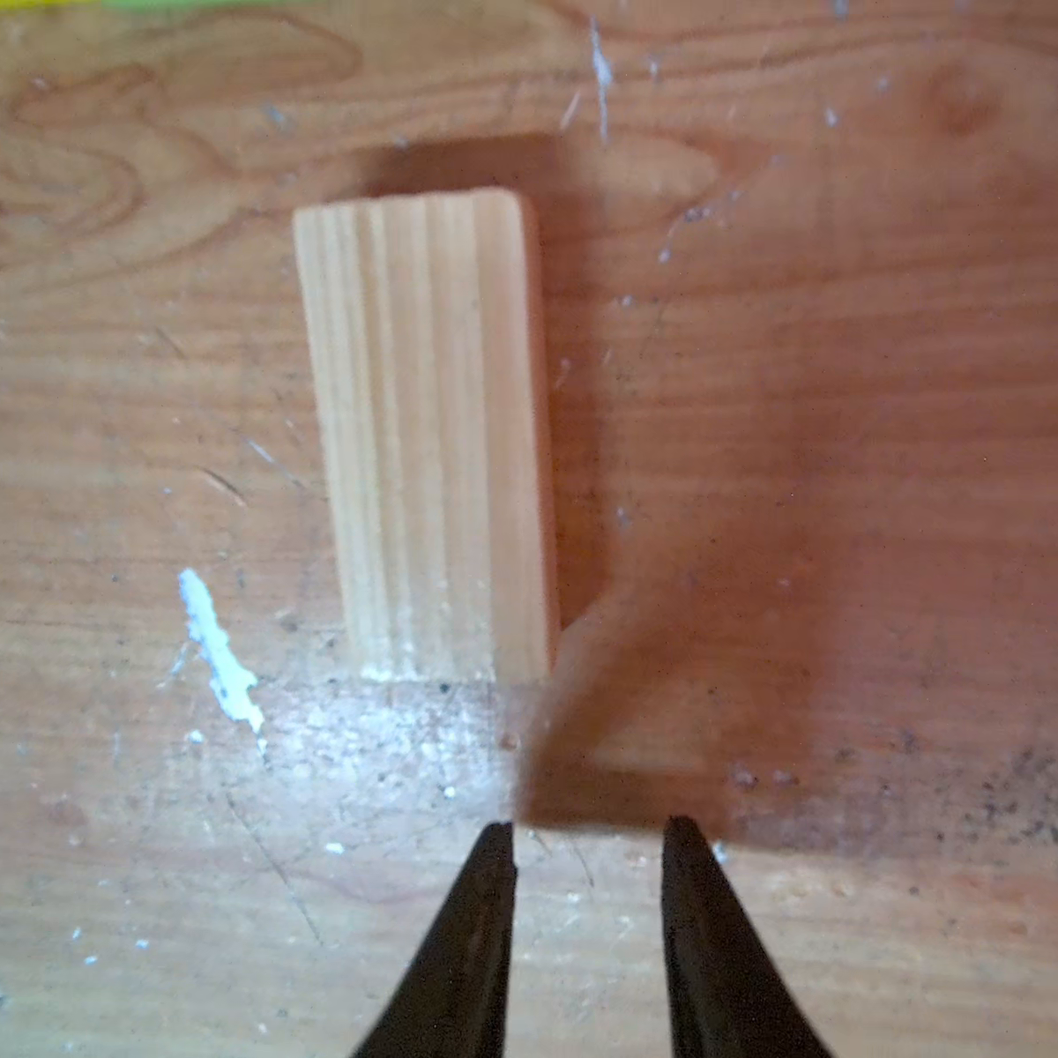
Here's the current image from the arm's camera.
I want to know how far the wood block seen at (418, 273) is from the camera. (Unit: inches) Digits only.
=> 3.0
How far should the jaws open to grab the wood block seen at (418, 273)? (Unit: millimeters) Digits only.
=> 31
